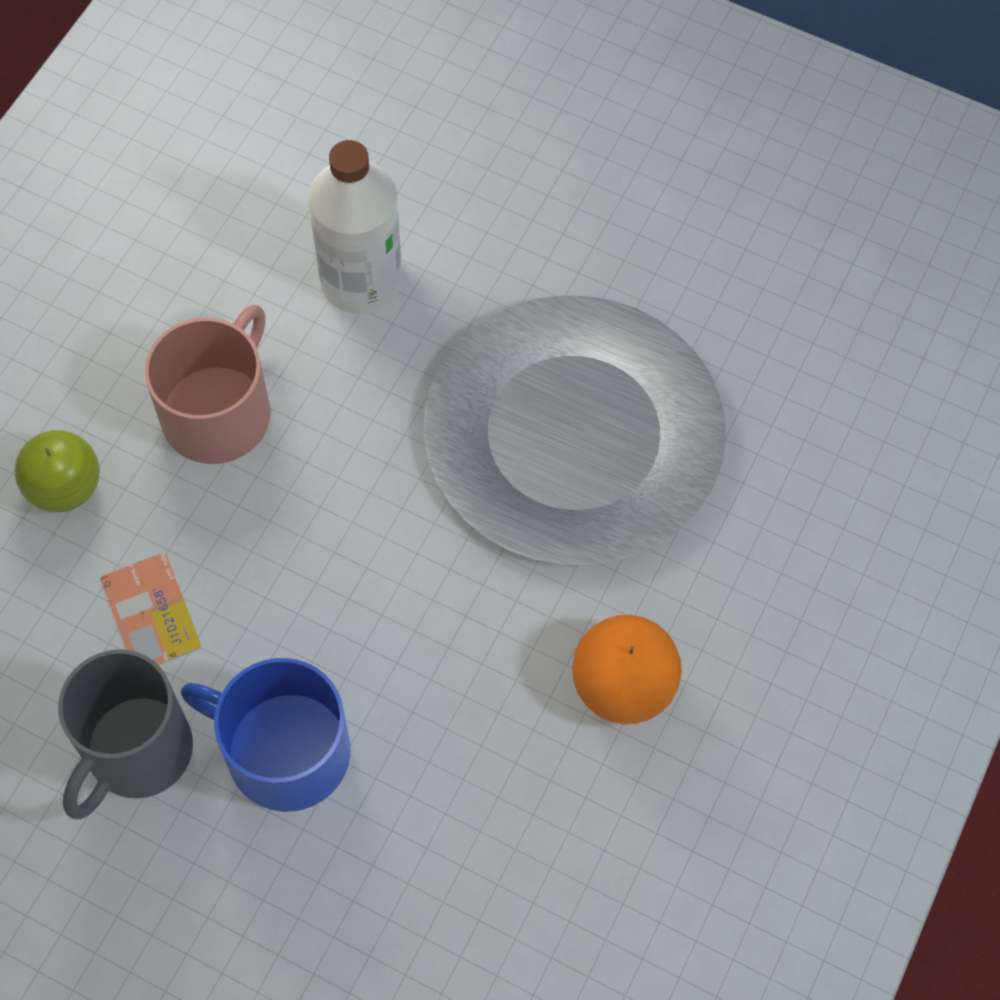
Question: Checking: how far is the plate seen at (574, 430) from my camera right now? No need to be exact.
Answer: About 1.4 m.

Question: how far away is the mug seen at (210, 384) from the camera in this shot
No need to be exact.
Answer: Maybe 1.5 m.

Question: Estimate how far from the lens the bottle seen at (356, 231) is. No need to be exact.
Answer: The camera is 1.4 m from the bottle seen at (356, 231).

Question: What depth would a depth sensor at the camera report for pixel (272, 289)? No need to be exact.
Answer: 1.5 m from the camera.

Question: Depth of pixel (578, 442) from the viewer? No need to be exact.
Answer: Close to 1.4 m.

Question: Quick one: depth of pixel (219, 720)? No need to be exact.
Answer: Around 1.3 m.

